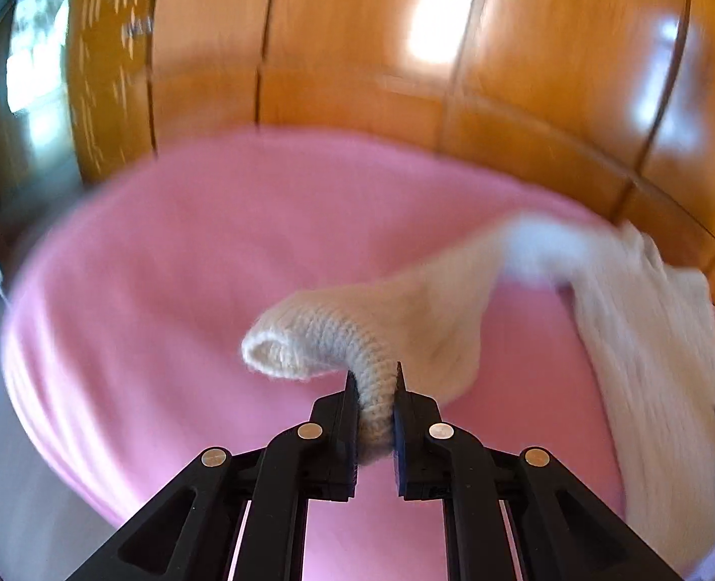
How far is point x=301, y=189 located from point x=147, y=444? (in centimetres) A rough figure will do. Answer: 30
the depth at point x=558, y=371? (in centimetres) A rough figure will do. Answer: 21
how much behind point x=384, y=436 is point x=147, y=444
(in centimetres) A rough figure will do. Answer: 4
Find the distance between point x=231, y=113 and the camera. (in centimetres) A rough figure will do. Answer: 56
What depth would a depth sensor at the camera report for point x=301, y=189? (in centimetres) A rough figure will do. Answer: 34
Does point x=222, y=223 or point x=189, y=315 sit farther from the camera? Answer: point x=222, y=223
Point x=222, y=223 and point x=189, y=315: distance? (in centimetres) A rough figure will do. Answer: 11
